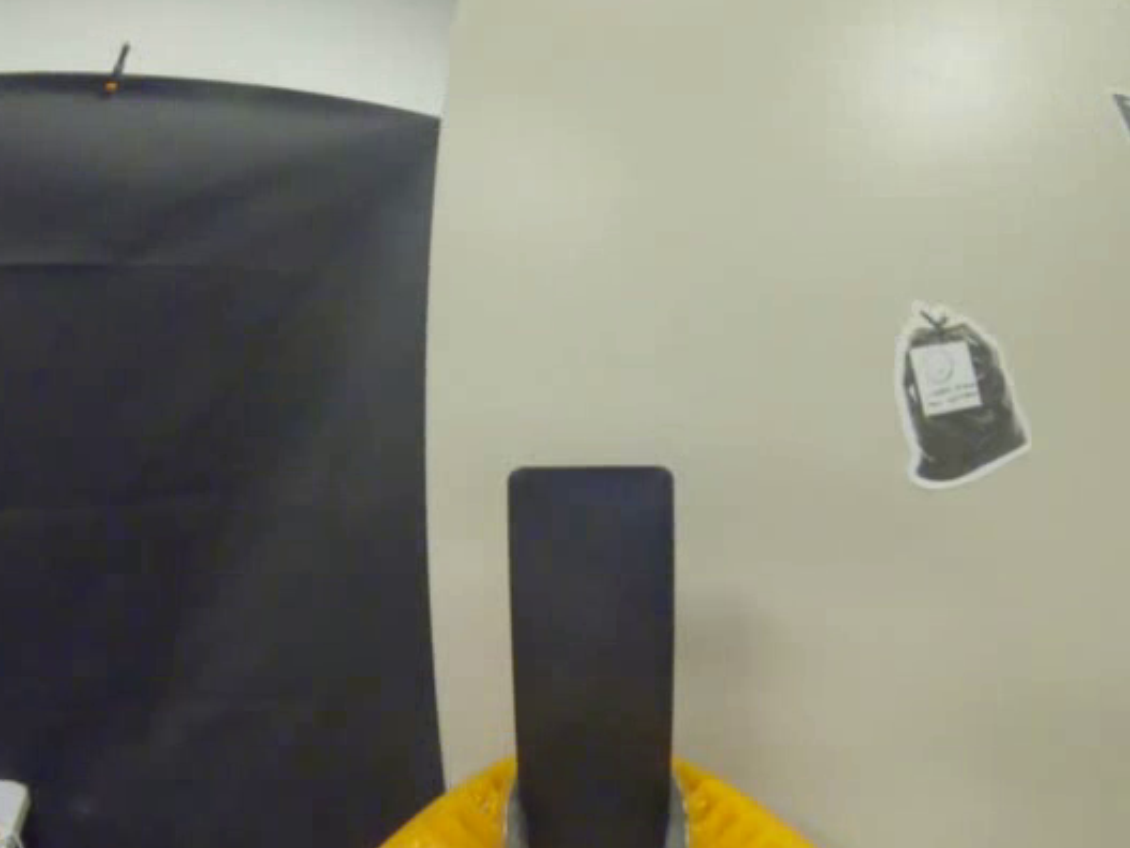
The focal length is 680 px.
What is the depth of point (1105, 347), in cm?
14.1
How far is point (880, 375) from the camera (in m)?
0.170
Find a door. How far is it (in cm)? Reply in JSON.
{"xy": [846, 251], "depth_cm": 16.6}
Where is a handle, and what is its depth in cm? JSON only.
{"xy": [591, 684], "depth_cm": 11.9}
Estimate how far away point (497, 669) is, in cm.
18.3
